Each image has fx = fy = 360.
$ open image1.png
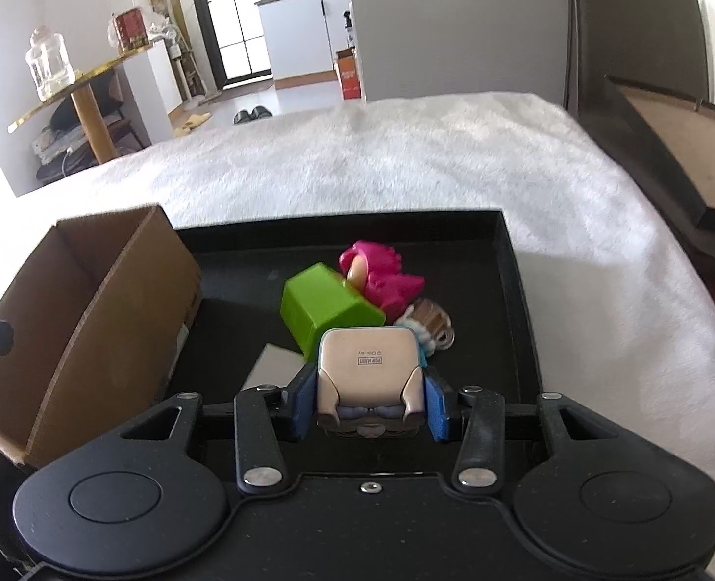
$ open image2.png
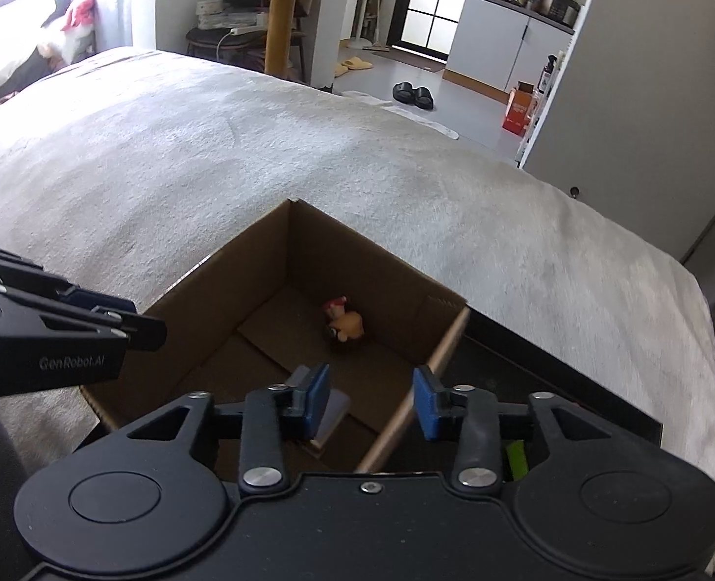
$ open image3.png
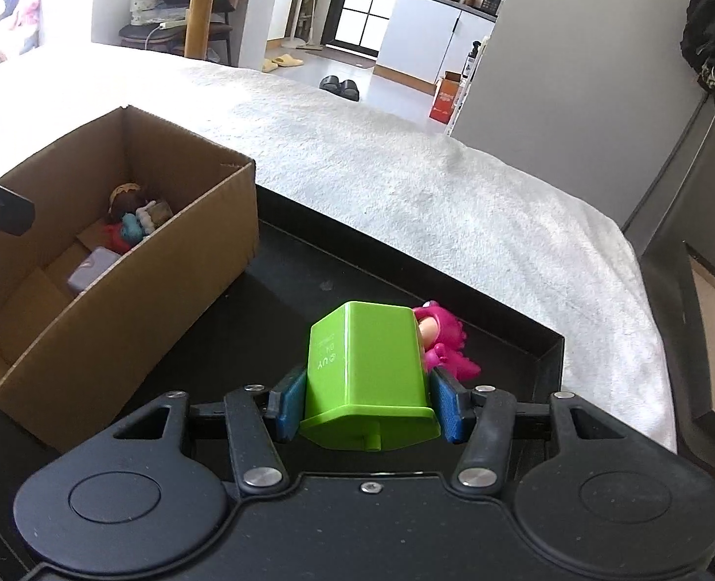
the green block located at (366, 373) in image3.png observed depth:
11.3 cm
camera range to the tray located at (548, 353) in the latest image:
27.0 cm
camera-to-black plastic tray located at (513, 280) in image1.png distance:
23.3 cm
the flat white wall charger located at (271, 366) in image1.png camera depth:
22.5 cm
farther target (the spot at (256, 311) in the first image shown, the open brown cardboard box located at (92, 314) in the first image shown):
The spot at (256, 311) in the first image shown
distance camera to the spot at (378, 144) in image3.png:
52.4 cm
